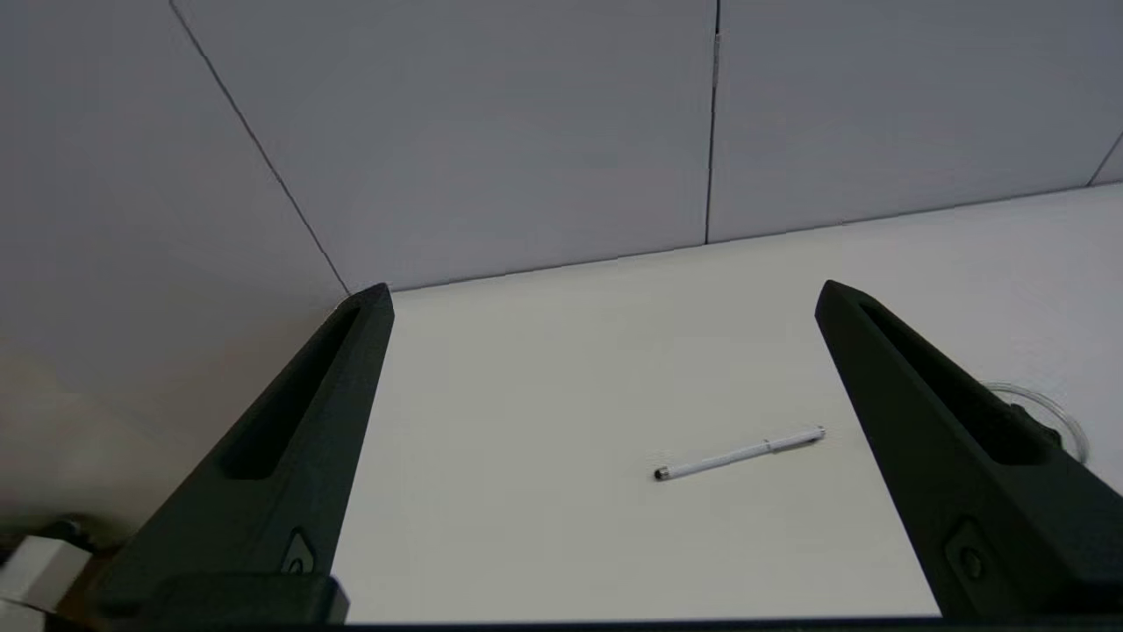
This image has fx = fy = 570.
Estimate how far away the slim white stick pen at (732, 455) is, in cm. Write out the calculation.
Physical span ≈ 13.9 cm
Opposite edges: (654, 476), (824, 432)
Span in pixels = sqrt((824 - 654)^2 + (476 - 432)^2) = 176 px
Distance = focal length * physical span / span in pixels = 570 * 13.9 / 176 = 45.0 cm
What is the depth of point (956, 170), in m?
0.568
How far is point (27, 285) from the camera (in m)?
0.583
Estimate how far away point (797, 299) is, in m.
0.544
